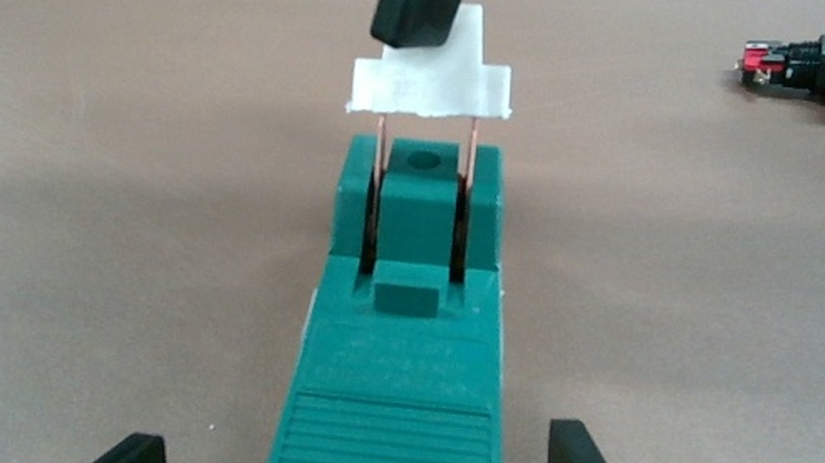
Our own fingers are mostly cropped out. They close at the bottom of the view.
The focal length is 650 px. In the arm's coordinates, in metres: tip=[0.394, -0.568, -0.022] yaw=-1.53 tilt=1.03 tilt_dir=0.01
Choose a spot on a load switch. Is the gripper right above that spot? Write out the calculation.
Load switch: at (393, 376)
Where the gripper would land: (356, 459)
Gap right in the image ~ 0.008 m
Gap up in the image ~ -0.007 m (measured parallel to the ground, though from here the point appears above the landing spot)
Image right, in the arm's axes = (cos(yaw), sin(yaw)) = (cos(-1.53), sin(-1.53)) = (0.041, -0.999)
Image up, in the arm's axes = (-sin(yaw), cos(yaw)) = (0.999, 0.041)
Move = gap right * image right + gap up * image up = 0.008 * (0.041, -0.999) + (-0.007) * (0.999, 0.041) = (-0.007, -0.008) m
Target = tip + move = (0.394, -0.568) + (-0.007, -0.008) = (0.387, -0.576) m
Length of the move = sqrt((-0.007)**2 + (-0.008)**2) = 0.011 m
Lined up (within 0.02 m)? 0.011 < 0.02, so yes
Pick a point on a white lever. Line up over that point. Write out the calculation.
White lever: at (431, 81)
Where the gripper would land: (356, 459)
Gap right in the image ~ 0.016 m
Gap up in the image ~ 0.056 m
Image right, in the arm's axes = (cos(yaw), sin(yaw)) = (cos(-1.53), sin(-1.53)) = (0.041, -0.999)
Image up, in the arm's axes = (-sin(yaw), cos(yaw)) = (0.999, 0.041)
Move = gap right * image right + gap up * image up = 0.016 * (0.041, -0.999) + 0.056 * (0.999, 0.041) = (0.057, -0.014) m
Target = tip + move = (0.394, -0.568) + (0.057, -0.014) = (0.451, -0.582) m
Length of the move = sqrt(0.057**2 + (-0.014)**2) = 0.059 m
Lined up before the move (within 0.02 m)? 0.059 >= 0.02, so no
